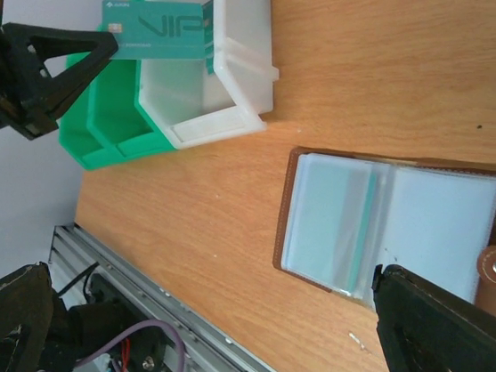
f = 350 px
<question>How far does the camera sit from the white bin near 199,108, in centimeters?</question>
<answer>It's roughly 39.8 cm from the lens.</answer>
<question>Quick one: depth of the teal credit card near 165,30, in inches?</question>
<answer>11.7 in, roughly.</answer>
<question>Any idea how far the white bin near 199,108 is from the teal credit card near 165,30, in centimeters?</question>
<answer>It comes to 11.6 cm.</answer>
